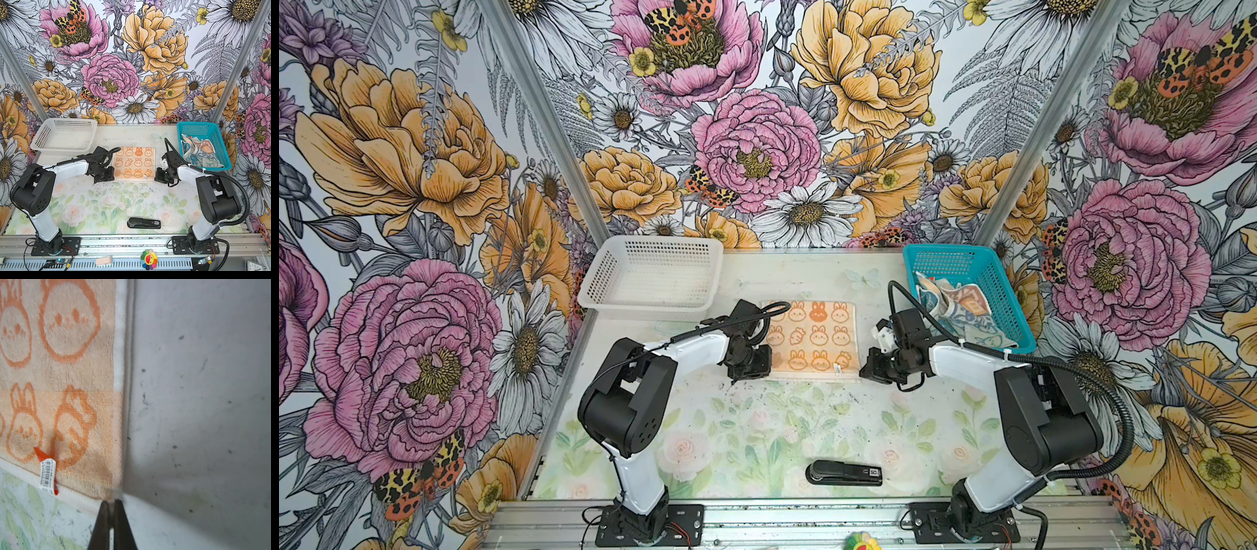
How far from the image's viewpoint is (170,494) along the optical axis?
0.09 meters

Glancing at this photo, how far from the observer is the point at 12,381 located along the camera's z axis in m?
0.12

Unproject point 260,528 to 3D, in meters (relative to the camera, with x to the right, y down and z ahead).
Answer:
(0.059, 0.051, 0.080)

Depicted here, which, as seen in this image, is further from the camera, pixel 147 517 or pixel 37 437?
pixel 37 437

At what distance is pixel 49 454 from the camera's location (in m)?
0.12

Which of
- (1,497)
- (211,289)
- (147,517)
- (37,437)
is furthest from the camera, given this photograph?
(1,497)

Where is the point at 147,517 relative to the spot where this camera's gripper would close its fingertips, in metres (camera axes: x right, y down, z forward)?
(0.024, 0.009, 0.011)

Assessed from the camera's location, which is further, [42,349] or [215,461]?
[42,349]

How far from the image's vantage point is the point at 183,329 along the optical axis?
8.0cm

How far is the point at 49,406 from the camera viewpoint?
112 mm

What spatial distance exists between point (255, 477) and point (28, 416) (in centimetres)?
15.9

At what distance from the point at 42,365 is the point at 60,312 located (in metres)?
0.04

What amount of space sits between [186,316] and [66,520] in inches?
6.89

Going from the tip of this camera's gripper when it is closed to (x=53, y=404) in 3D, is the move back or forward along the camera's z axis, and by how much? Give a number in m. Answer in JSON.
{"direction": "forward", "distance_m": 0.019}

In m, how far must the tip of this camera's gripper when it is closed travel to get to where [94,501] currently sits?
0.02

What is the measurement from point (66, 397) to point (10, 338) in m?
0.08

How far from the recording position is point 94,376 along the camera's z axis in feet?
0.31

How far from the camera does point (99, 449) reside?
0.337 ft

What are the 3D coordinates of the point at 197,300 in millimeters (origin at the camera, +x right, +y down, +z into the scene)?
(27, -48, 76)

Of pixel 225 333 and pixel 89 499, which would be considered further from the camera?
pixel 89 499

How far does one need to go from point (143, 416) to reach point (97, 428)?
1.28 inches

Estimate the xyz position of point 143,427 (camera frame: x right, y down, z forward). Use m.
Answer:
(0.004, 0.008, 0.093)

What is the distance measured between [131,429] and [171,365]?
40 millimetres

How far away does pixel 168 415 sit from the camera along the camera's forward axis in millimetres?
88

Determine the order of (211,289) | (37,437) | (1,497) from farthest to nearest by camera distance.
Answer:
(1,497)
(37,437)
(211,289)

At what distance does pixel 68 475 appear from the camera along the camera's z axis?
0.361 feet

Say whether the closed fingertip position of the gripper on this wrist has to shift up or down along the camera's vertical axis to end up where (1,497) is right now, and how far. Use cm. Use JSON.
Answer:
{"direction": "down", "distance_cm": 5.2}
